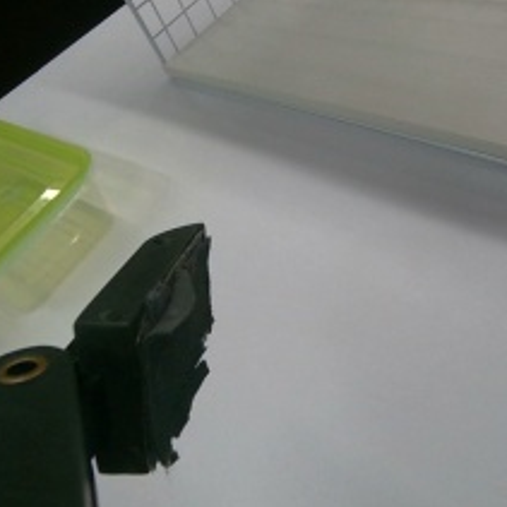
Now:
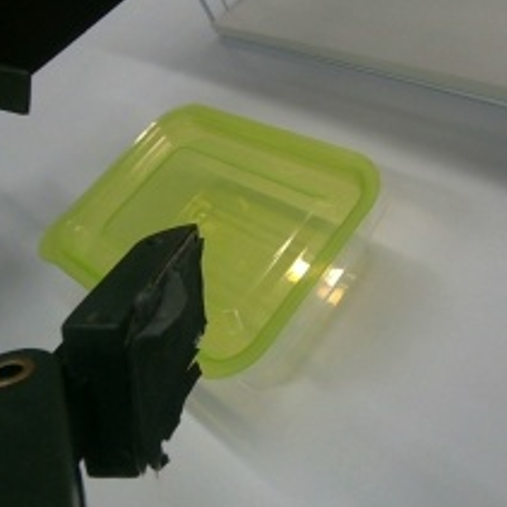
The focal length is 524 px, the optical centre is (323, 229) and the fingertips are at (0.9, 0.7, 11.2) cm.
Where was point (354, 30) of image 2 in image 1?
[296, 73]
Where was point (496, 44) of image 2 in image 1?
[422, 88]
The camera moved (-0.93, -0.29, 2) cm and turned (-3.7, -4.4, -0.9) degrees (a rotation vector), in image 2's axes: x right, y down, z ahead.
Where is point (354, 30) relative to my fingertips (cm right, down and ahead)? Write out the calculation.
In image 1: (296, 73)
Lens distortion: small
With the camera's turn undone = (296, 73) rotated by (3.7, 4.4, 0.9) degrees = (339, 35)
Shift in x = 339 - 354 = -15 px
Pixels from centre = 339 - 323 = 16 px
Depth = (focal length * move right - pixels from centre * move ahead) / shift = (524 * (-0.93) - 16 * 2) / (-15) = (-487.32 - 32) / (-15) = -519.32 / (-15) = 34.6 cm
Right of the camera: about 2.1 cm
Down from the camera: about -13.3 cm
From the fingertips = (right, down, depth) - fingertips = (2.1, -13.3, 34.6) - (0.9, 0.7, 11.2) = (1.2, -14.0, 23.4) cm
Between the fingers? no
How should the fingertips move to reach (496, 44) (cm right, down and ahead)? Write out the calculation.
In image 1: (422, 88)
Lens distortion: small
With the camera's turn undone = (422, 88) rotated by (3.7, 4.4, 0.9) degrees = (469, 50)
Shift in x = 469 - 496 = -27 px
Pixels from centre = 469 - 323 = 146 px
Depth = (focal length * move right - pixels from centre * move ahead) / shift = (524 * (-0.93) - 146 * 2) / (-27) = (-487.32 - 292) / (-27) = -779.32 / (-27) = 28.9 cm
Right of the camera = (x - centre x) * depth / focal length = (496 - 323) * 28.9 / 524 = 9.5 cm
Down from the camera = (y - centre y) * depth / focal length = (44 - 229) * 28.9 / 524 = -10.2 cm
From the fingertips = (right, down, depth) - fingertips = (9.5, -10.2, 28.9) - (0.9, 0.7, 11.2) = (8.6, -10.9, 17.7) cm
Between the fingers? no
